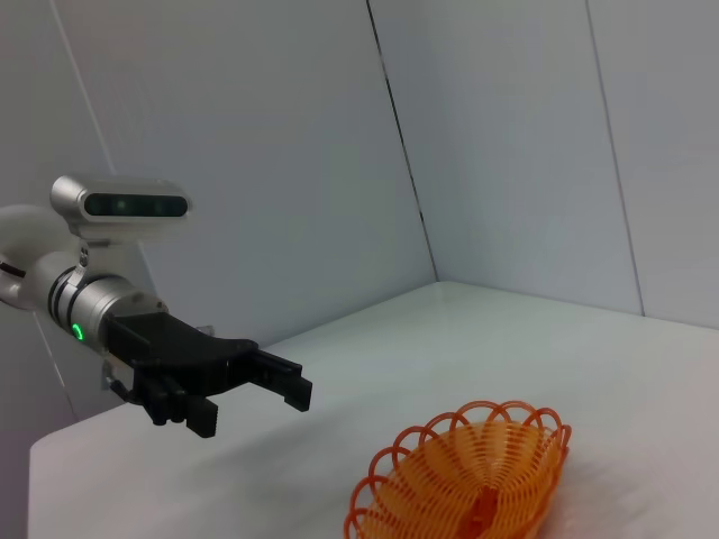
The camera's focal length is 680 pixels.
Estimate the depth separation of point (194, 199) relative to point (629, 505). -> roughly 500 millimetres
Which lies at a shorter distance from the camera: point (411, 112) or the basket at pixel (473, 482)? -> the basket at pixel (473, 482)
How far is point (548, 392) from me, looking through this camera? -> roughly 604 millimetres
